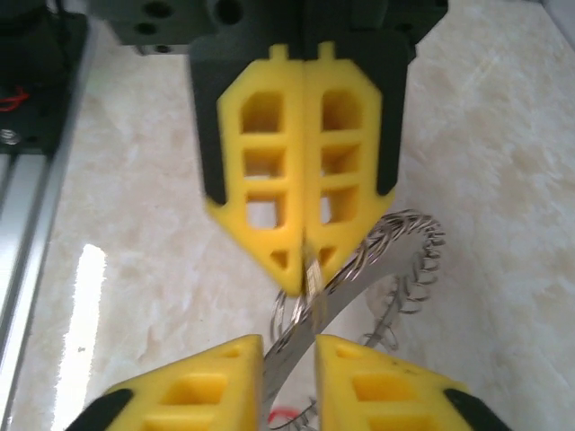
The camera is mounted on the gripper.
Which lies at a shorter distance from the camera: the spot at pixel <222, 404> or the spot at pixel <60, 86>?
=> spot at pixel <222, 404>
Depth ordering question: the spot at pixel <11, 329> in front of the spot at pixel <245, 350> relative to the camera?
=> Nope
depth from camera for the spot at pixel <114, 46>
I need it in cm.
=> 40.3
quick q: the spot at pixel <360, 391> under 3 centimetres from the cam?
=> Nope
